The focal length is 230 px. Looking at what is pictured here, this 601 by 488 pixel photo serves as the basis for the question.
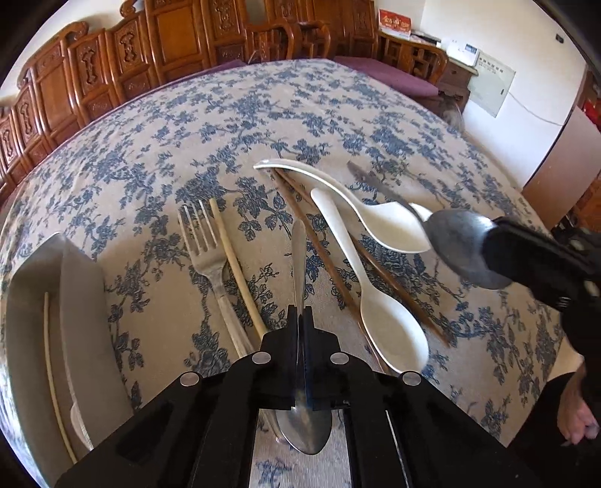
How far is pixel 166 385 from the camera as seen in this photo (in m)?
0.113

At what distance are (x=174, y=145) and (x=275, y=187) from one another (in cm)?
16.0

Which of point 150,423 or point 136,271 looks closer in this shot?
point 150,423

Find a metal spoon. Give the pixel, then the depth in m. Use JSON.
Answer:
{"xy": [299, 258], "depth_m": 0.154}

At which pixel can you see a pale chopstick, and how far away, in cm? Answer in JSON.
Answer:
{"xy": [236, 270], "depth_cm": 15.3}

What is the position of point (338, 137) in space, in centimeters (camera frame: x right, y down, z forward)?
(4.5, -14.0, 24.6)

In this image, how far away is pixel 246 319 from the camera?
14.0 cm

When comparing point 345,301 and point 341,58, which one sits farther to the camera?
point 341,58

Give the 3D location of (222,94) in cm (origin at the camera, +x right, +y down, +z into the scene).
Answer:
(-13.8, -28.9, 32.2)

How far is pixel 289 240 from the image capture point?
0.559 feet

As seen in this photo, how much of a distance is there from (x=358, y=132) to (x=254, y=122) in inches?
5.20

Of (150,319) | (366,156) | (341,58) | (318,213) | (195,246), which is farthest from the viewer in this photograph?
(341,58)

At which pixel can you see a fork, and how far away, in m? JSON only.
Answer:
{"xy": [202, 251], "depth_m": 0.161}

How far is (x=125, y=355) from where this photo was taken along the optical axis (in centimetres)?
11.9

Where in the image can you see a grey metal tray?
(78, 292)

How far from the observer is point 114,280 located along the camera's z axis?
14.6 centimetres

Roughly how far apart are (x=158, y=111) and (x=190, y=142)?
0.622 feet

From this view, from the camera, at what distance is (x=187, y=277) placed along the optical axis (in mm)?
152

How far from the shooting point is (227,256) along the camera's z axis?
0.160 metres

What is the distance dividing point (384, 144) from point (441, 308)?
0.659 feet

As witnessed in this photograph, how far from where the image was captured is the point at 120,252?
15.9 centimetres
